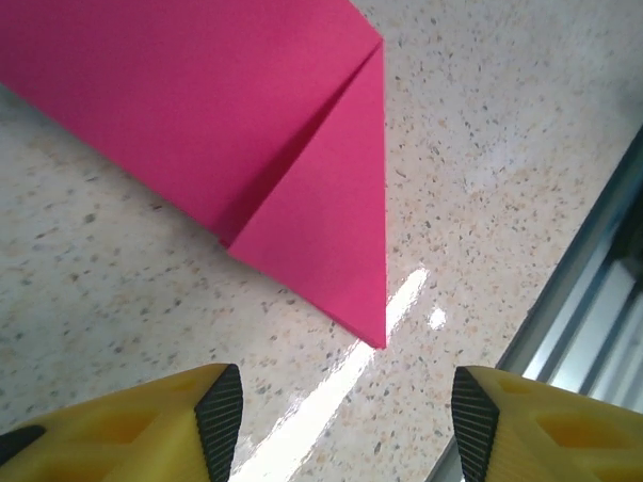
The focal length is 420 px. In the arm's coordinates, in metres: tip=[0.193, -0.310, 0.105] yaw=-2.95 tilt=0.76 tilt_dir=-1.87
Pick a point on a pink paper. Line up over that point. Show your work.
Pink paper: at (230, 90)
Where the gripper would land: (259, 348)
Gap right in the picture ≈ -0.023 m
Gap up in the picture ≈ 0.092 m
Picture right, in the arm's axes = (cos(yaw), sin(yaw)) = (cos(-2.95), sin(-2.95)) = (-0.982, -0.190)
Picture up, in the arm's axes = (-sin(yaw), cos(yaw)) = (0.190, -0.982)
Move = gap right × picture right + gap up × picture up = -0.023 × (-0.982, -0.190) + 0.092 × (0.190, -0.982) = (0.040, -0.086) m
Goal = tip + move = (0.193, -0.310) + (0.040, -0.086) = (0.233, -0.396) m
Length of the move = √(0.040² + (-0.086)²) = 0.095 m
Lined up to begin with (within 0.02 m)? 0.095 ≥ 0.02, so no
